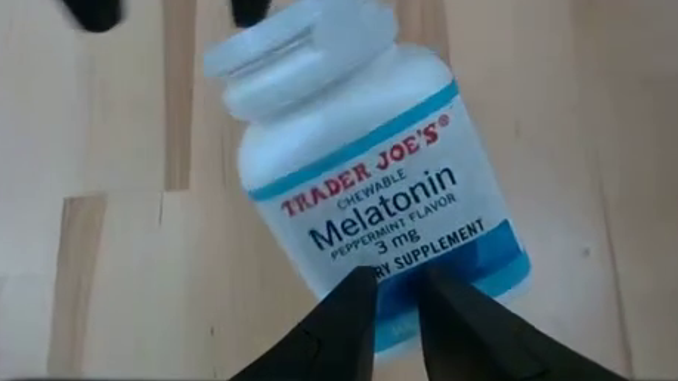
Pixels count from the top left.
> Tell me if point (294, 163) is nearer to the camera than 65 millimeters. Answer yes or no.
No.
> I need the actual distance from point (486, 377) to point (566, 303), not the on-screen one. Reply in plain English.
Point (566, 303) lies at a distance from point (486, 377) of about 82 millimeters.
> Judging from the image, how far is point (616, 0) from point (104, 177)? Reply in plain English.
Point (104, 177) lies at a distance from point (616, 0) of about 177 millimeters.
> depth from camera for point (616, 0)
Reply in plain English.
The distance from the camera to point (616, 0) comes out to 155 millimeters.
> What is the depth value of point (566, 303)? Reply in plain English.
Point (566, 303) lies at roughly 133 millimeters from the camera.
